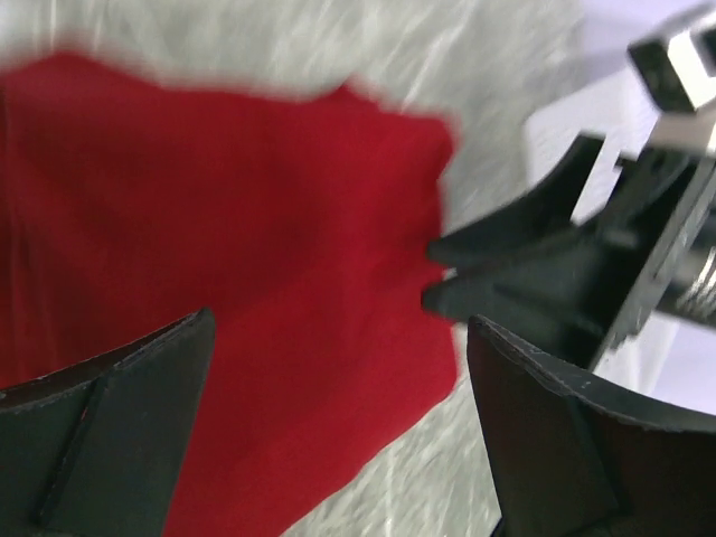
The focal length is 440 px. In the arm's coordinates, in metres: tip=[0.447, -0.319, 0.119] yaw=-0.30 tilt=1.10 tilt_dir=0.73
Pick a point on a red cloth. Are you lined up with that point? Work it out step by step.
Red cloth: pixel (158, 204)
Spot straight below the gripper: (223, 306)
Offset right in the image: about -0.031 m
Offset up in the image: about 0.045 m
Image right, in the arm's axes = (cos(yaw), sin(yaw)) = (cos(-0.30), sin(-0.30)) = (0.955, -0.296)
Image up, in the arm's axes = (-sin(yaw), cos(yaw)) = (0.296, 0.955)
Move = offset right * image right + offset up * image up = -0.031 * (0.955, -0.296) + 0.045 * (0.296, 0.955) = (-0.016, 0.052) m
New position = tip + move = (0.447, -0.319) + (-0.016, 0.052) = (0.431, -0.267) m
Distance to move = sqrt((-0.016)^2 + 0.052^2) = 0.054 m
Lined up (within 0.02 m)? 0.054 >= 0.02, so no
